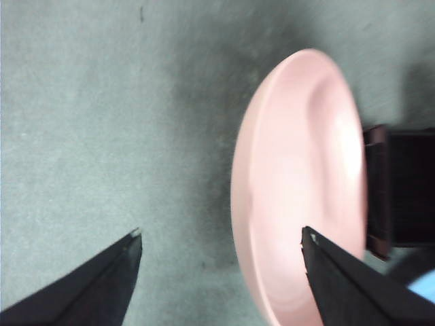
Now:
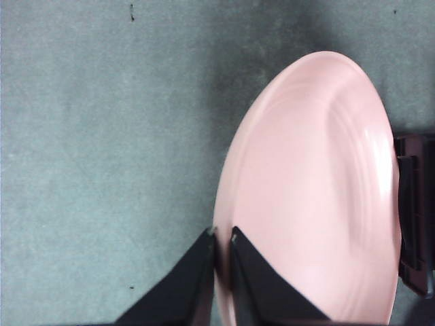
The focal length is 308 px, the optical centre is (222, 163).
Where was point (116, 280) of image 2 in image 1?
hidden
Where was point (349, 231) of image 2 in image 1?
[325, 207]
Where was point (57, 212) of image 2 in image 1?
[64, 188]
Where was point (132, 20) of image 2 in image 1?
[142, 20]
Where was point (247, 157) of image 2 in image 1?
[243, 125]
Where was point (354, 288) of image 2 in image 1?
hidden
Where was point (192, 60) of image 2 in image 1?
[193, 57]
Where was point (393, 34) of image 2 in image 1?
[367, 44]
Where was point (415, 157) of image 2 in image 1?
[380, 143]
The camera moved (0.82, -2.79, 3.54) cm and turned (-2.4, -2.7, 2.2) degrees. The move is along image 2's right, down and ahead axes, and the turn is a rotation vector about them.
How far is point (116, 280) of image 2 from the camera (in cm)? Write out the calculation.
Same point in image 1: hidden, so can't triangulate
Estimated depth ≈ 28.7 cm
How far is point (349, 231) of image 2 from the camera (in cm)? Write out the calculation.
Same point in image 1: (325, 207)
Lens distortion: small
Without the rotation = (325, 207) rotated by (2.4, 2.7, -2.2) degrees = (342, 190)
Disparity in y = 190 - 231 = -41 px
Pixels from centre = 190 - 163 = 27 px
Depth = (focal length × move down - pixels from centre × move ahead) / disparity = (308 × (-2.79) - 27 × 3.54) / (-41) = (-859.32 - 95.58) / (-41) = -954.9 / (-41) = 23.3 cm
